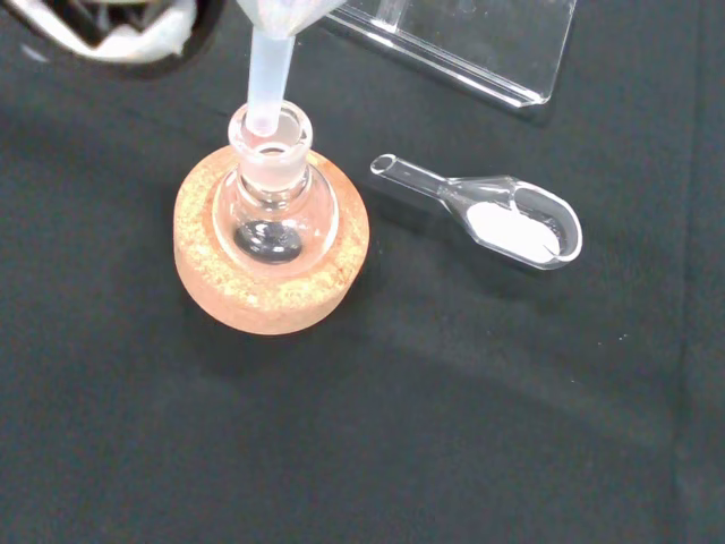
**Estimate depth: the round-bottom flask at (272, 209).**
0.257 m.

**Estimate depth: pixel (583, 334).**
0.329 m.

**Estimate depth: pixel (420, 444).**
0.286 m.

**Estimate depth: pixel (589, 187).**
0.368 m.

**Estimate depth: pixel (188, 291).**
0.283 m.

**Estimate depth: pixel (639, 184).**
0.378 m.

